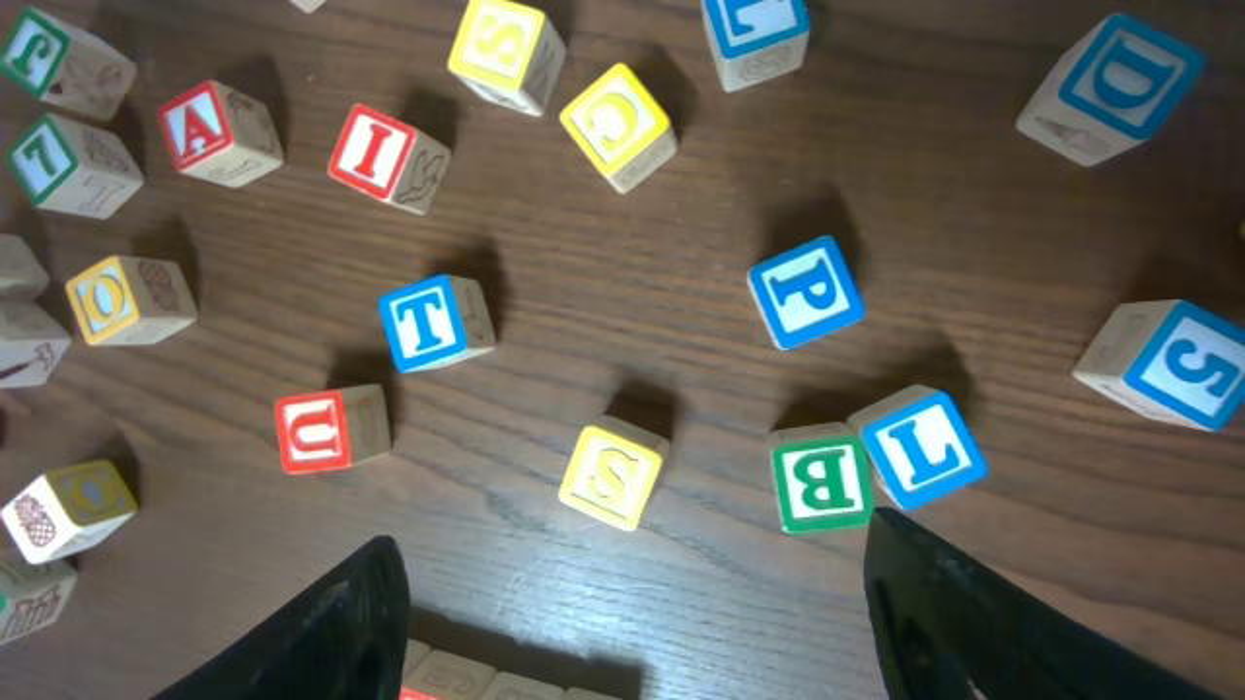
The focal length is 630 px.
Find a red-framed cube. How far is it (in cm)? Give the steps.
Position in the image: (391, 162)
Endpoints: (373, 197), (406, 125)
Span in the image = √((406 − 373)² + (197 − 125)²) = 79 px
Actual span ≈ 3.0 cm
Depth = focal length × actual span / span in the image = 630 × 3.0 / 79 = 23.9 cm
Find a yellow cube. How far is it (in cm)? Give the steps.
Position in the image: (619, 450)
Endpoints: (572, 456), (651, 487)
Span in the image = √((651 − 572)² + (487 − 456)²) = 85 px
Actual span ≈ 3.0 cm
Depth = focal length × actual span / span in the image = 630 × 3.0 / 85 = 22.2 cm
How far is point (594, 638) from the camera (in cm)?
25.5
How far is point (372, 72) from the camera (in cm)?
27.0
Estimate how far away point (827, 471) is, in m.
0.208
